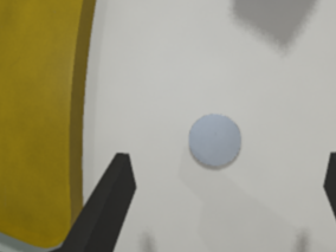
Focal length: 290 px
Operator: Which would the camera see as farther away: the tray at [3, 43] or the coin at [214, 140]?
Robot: tray
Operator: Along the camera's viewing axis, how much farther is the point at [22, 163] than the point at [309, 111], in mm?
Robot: 34
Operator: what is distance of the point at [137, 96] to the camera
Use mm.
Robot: 140
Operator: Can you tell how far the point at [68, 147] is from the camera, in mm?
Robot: 137
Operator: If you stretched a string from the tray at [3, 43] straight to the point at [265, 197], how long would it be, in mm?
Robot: 166
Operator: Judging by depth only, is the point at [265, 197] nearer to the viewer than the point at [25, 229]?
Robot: Yes.
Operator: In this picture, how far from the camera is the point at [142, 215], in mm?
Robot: 147
